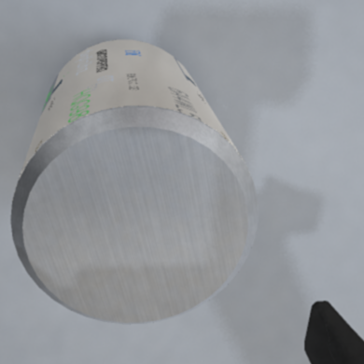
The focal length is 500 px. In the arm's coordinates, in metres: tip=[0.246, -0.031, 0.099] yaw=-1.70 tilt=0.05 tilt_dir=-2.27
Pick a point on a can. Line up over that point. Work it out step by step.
Can: pixel (132, 190)
Going straight down, the gripper lands at: (128, 238)
Gap right in the picture: about 0.001 m
Gap up in the picture: about 0.015 m
Picture right, in the arm's axes = (cos(yaw), sin(yaw)) = (cos(-1.70), sin(-1.70)) = (-0.129, -0.992)
Picture up, in the arm's axes = (-sin(yaw), cos(yaw)) = (0.992, -0.129)
Move = gap right * picture right + gap up * picture up = 0.001 * (-0.129, -0.992) + 0.015 * (0.992, -0.129) = (0.015, -0.003) m
Goal = tip + move = (0.246, -0.031) + (0.015, -0.003) = (0.261, -0.034) m
Length of the move = sqrt(0.015^2 + (-0.003)^2) = 0.015 m
Already lined up (within 0.02 m)? 0.015 < 0.02, so yes
